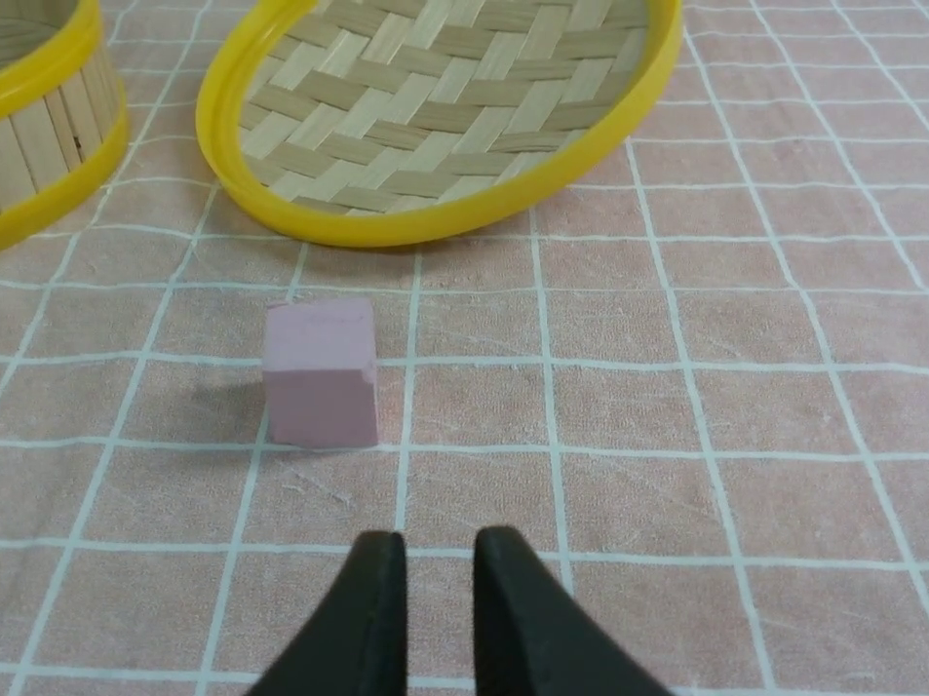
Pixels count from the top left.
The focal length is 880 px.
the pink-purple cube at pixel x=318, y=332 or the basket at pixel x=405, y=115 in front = the pink-purple cube
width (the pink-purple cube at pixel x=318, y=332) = 34 millimeters
